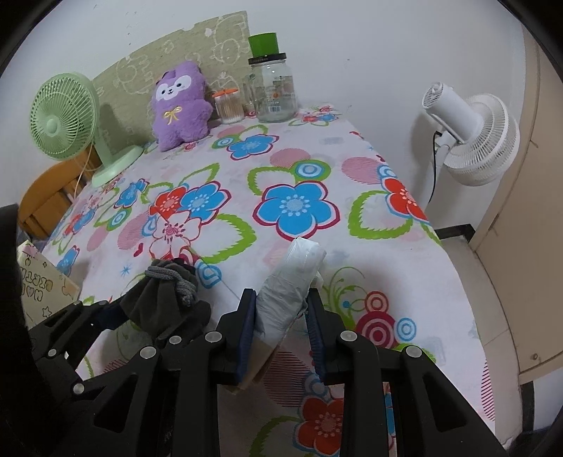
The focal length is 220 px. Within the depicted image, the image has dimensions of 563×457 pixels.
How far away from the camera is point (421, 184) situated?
0.672 metres

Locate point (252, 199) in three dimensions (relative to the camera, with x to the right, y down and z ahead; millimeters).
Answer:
(-28, -43, 222)

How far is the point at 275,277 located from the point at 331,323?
4.2 centimetres

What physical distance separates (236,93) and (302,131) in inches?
6.90

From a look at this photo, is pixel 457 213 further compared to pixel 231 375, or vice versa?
pixel 457 213

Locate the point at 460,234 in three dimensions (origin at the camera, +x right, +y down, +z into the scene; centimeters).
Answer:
(104.4, -3.7, 93.5)

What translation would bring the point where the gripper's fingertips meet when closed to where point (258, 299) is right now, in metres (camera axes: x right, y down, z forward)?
(-0.013, -0.005, -0.015)

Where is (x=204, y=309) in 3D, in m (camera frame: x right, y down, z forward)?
(-0.051, 0.046, 0.137)

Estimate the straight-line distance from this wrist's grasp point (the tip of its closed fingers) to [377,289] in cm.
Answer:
6.8

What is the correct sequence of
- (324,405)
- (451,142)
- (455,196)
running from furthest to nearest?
1. (455,196)
2. (451,142)
3. (324,405)

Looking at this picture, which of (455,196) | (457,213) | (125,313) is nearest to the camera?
(125,313)

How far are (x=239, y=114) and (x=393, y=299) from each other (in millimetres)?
467

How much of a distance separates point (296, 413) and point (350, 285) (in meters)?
0.092

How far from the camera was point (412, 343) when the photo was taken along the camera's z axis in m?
0.108

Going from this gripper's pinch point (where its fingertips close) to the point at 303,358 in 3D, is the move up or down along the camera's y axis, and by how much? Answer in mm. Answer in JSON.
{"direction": "down", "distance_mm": 34}

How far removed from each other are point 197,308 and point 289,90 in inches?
15.59

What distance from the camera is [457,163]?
1.248 feet

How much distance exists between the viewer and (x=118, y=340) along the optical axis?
136 millimetres

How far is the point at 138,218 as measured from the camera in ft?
0.800

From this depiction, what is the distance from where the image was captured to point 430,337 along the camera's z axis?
0.351ft

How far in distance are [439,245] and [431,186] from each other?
49.4 cm

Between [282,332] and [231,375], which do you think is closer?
[231,375]

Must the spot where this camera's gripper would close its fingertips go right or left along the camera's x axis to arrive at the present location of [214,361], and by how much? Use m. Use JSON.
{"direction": "left", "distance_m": 0.025}

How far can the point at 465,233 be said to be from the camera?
2.995 ft

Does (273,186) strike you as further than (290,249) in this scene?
Yes

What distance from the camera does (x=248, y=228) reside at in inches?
7.68

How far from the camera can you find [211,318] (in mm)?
142
